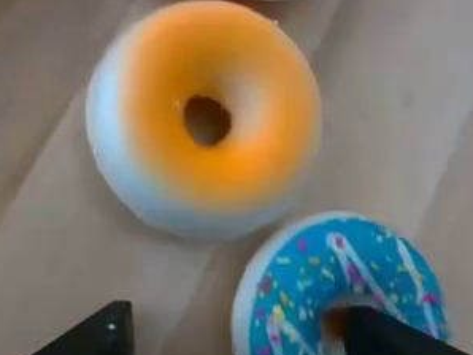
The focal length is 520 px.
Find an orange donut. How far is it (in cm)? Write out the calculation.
Position in the image: (205, 49)
Opposite edges: (149, 223), (255, 13)
Apparent span = √((255 - 149)² + (223 - 13)²) = 235 px
True span ≈ 4.6 cm
Depth = focal length × true span / apparent span = 520 × 4.6 / 235 = 10.2 cm
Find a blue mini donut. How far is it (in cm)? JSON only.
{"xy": [337, 262], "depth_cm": 10.5}
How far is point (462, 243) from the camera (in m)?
0.13
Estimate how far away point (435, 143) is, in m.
0.13
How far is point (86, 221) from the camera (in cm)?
10.8
